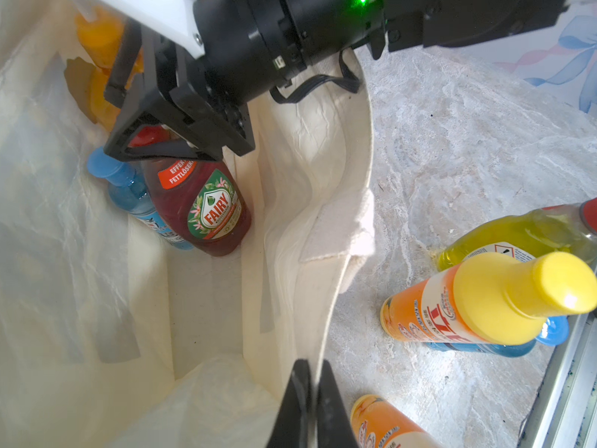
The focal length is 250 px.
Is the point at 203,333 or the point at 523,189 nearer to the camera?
the point at 203,333

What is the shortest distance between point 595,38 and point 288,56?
0.641 m

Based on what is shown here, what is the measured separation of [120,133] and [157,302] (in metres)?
0.219

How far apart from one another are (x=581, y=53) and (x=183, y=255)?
77.2 centimetres

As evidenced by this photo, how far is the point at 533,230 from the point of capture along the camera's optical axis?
0.728ft

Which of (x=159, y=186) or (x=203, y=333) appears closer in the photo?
(x=159, y=186)

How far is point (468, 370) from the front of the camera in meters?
0.303

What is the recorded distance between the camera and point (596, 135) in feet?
1.386

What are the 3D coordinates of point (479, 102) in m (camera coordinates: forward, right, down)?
(0.448, 0.337, -0.211)

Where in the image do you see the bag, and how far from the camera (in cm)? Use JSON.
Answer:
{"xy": [309, 135], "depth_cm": 21.8}

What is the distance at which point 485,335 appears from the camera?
14.6 centimetres

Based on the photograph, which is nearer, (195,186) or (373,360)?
(195,186)

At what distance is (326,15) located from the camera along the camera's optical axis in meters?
0.133

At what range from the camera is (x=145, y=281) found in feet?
1.006

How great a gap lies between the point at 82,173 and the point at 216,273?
176mm

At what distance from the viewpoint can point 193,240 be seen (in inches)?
11.43

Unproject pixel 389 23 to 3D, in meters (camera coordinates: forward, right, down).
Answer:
(0.131, 0.048, -0.099)

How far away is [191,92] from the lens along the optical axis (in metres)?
0.130
